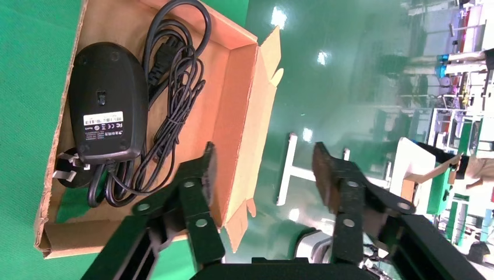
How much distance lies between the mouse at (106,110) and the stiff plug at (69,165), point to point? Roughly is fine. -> Around 58 millimeters, point to point.
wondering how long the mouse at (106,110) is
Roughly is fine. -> 97 millimeters or so.
